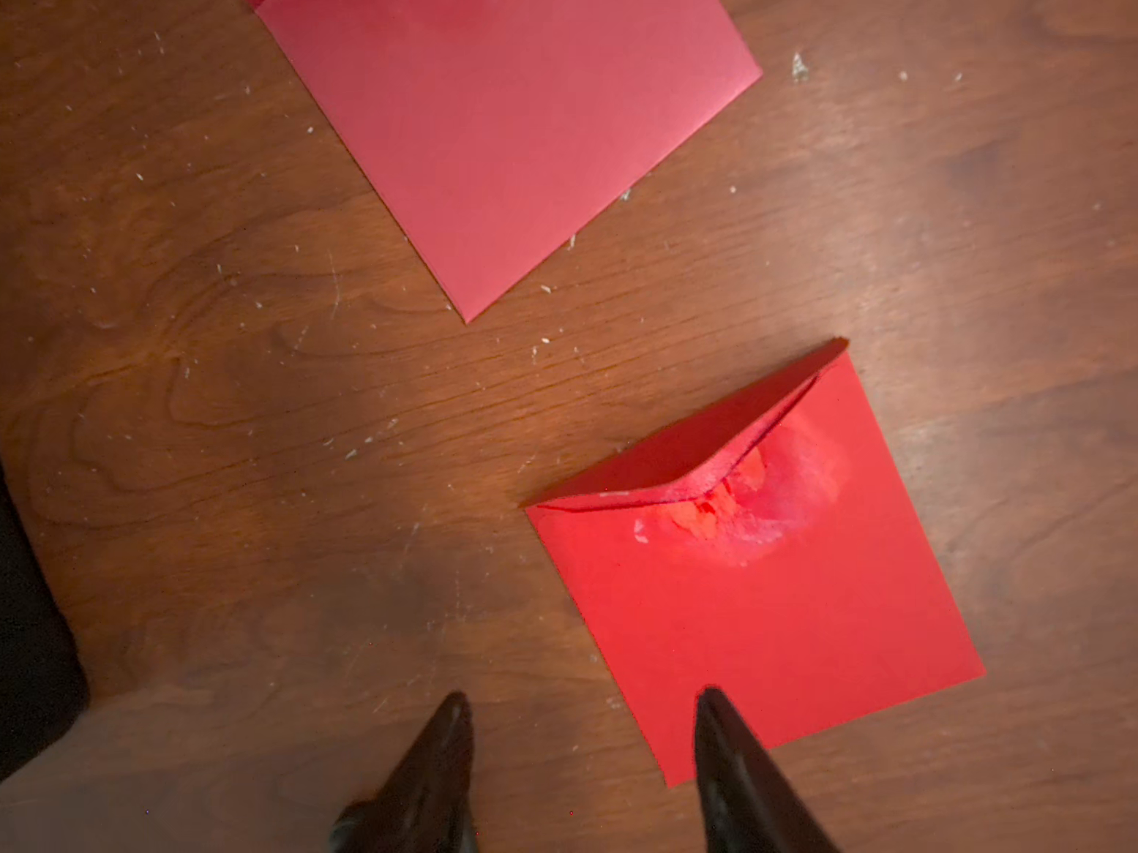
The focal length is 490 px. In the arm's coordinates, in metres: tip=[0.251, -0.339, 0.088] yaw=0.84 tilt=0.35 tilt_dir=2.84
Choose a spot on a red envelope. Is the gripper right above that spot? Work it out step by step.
Red envelope: pixel (738, 546)
Where the gripper would land: (623, 548)
Gap right in the image ~ 0.038 m
Gap up in the image ~ 0.002 m
Image right, in the arm's axes = (cos(yaw), sin(yaw)) = (cos(0.84), sin(0.84)) = (0.667, 0.745)
Image up, in the arm's axes = (-sin(yaw), cos(yaw)) = (-0.745, 0.667)
Move = gap right * image right + gap up * image up = 0.038 * (0.667, 0.745) + 0.002 * (-0.745, 0.667) = (0.024, 0.030) m
Goal = tip + move = (0.251, -0.339) + (0.024, 0.030) = (0.275, -0.309) m
Distance to move = sqrt(0.024**2 + 0.030**2) = 0.038 m
Lined up (within 0.02 m)? 0.038 >= 0.02, so no
